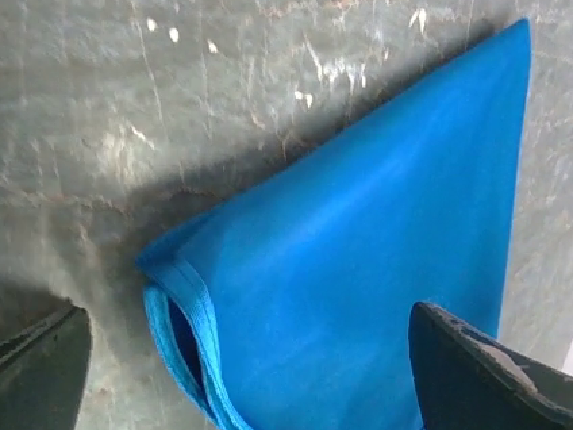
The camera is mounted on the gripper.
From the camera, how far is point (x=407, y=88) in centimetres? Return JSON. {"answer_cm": 24.3}
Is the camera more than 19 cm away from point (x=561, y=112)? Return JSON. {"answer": true}
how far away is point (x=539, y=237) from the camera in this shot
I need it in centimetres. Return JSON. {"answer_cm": 46.5}
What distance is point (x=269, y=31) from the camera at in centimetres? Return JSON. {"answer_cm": 17.3}
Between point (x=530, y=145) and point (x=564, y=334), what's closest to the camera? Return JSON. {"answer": "point (x=530, y=145)"}
